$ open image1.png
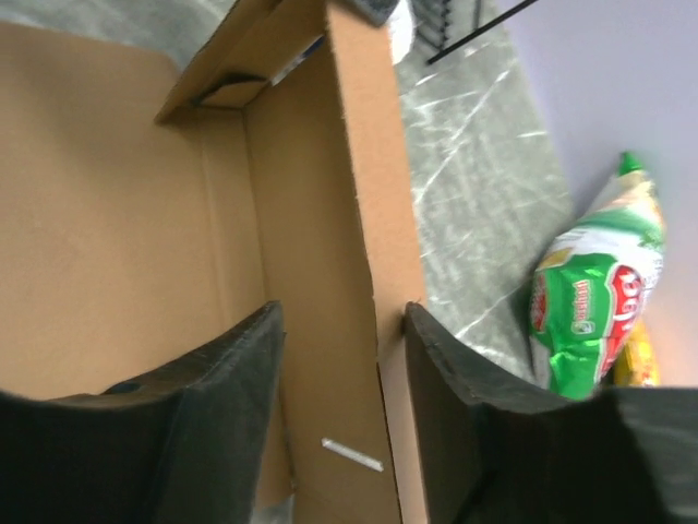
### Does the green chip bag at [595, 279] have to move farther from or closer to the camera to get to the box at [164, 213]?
closer

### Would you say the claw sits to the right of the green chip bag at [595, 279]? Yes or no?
no

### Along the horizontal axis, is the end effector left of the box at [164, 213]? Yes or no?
no

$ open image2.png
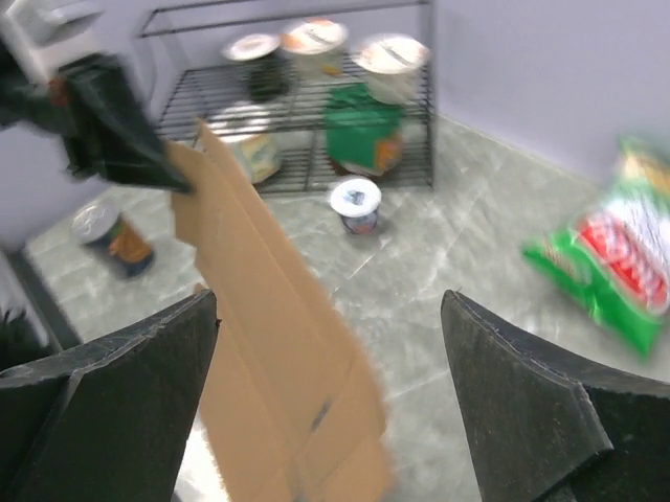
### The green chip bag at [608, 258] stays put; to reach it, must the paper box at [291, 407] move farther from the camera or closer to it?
farther

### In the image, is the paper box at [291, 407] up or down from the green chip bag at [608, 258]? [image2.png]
down

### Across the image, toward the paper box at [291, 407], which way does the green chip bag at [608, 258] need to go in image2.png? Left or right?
left

